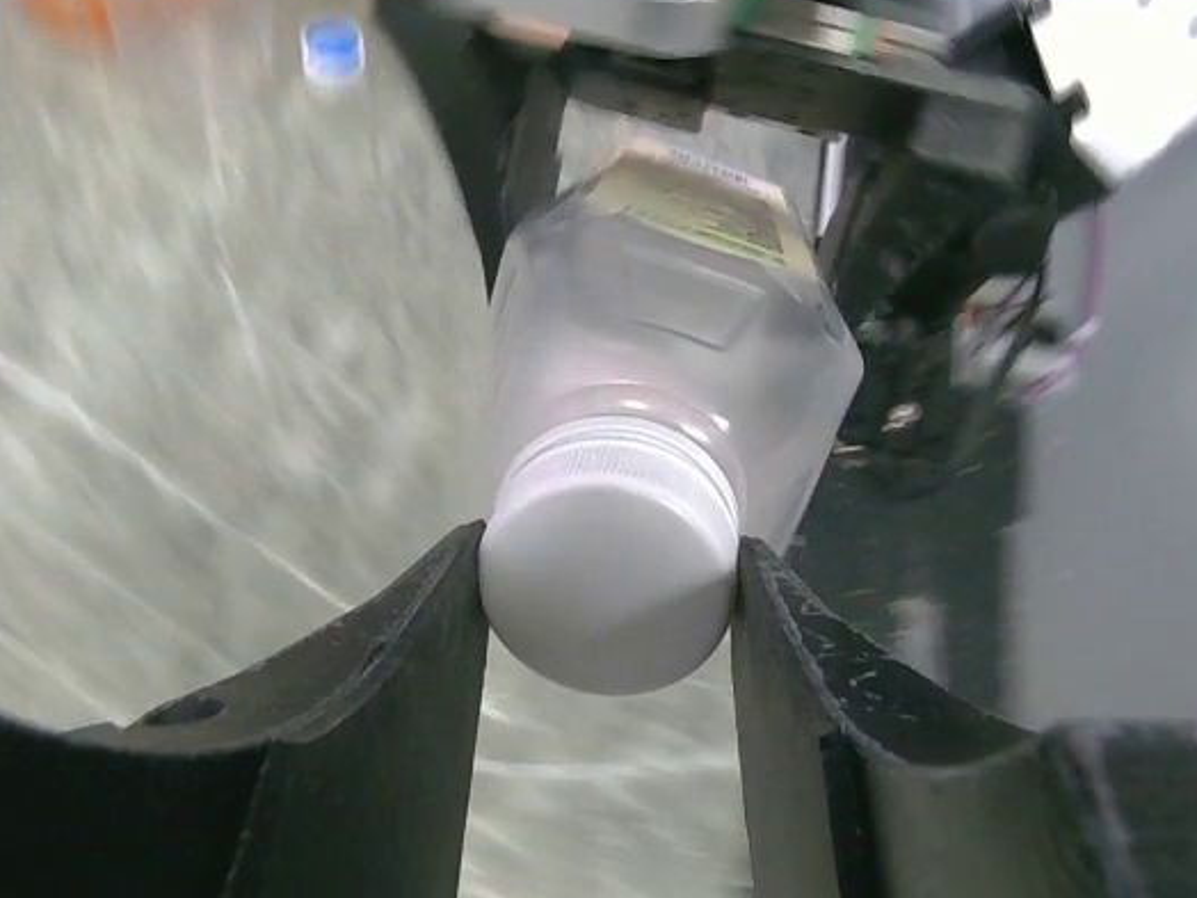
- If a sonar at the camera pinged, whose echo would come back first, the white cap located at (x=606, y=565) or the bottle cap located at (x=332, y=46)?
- the white cap
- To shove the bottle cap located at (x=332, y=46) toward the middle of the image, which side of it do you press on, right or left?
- left
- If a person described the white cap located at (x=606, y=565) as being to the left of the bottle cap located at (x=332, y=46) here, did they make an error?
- yes
